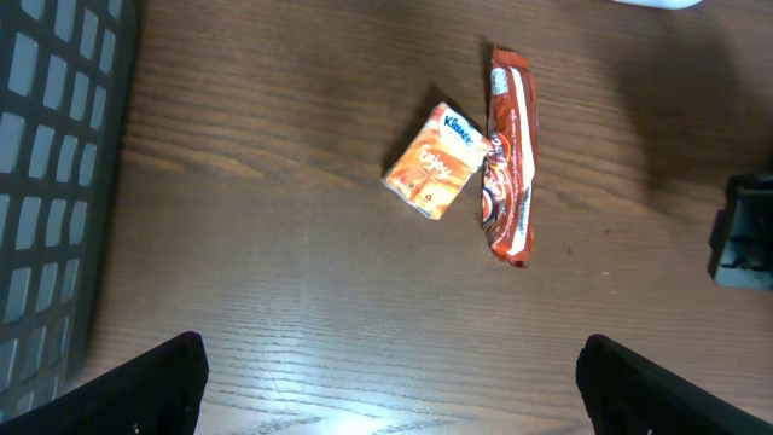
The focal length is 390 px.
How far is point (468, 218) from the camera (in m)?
0.321
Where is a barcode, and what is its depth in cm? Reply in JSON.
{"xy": [527, 193], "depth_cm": 30.3}
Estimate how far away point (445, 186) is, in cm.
29.1
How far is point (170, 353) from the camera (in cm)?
8.7
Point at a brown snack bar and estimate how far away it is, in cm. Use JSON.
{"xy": [511, 158], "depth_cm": 30.4}
